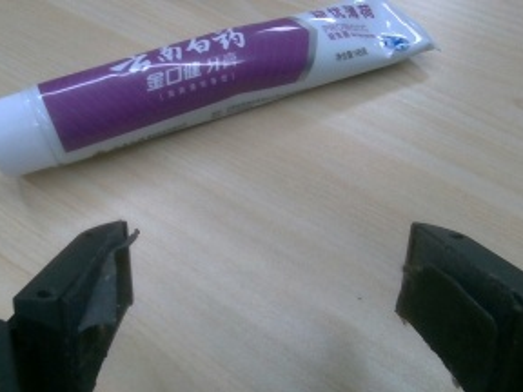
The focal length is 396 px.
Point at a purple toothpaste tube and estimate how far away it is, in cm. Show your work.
Location: (200, 77)
Edge pixels: (190, 40), (215, 118)
Size in the image = √((215 - 190)² + (118 - 40)²) = 82 px
Real size ≈ 3.1 cm
Distance from the camera = focal length × real size / size in the image = 396 × 3.1 / 82 = 15.0 cm
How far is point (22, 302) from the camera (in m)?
0.064
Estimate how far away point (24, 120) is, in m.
0.135
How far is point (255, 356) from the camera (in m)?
0.127
